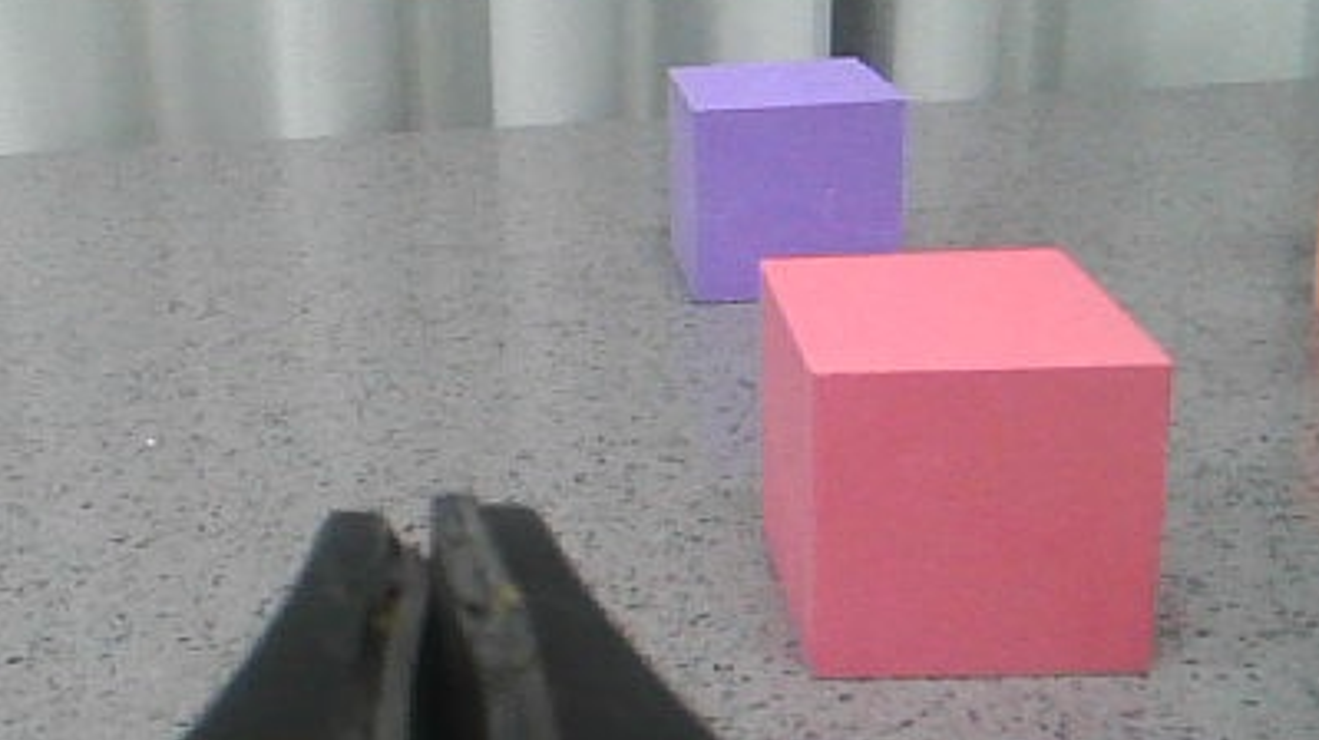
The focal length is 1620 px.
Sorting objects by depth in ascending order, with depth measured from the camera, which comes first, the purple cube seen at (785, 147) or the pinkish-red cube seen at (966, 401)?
the pinkish-red cube
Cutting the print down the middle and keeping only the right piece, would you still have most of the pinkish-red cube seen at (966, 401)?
yes
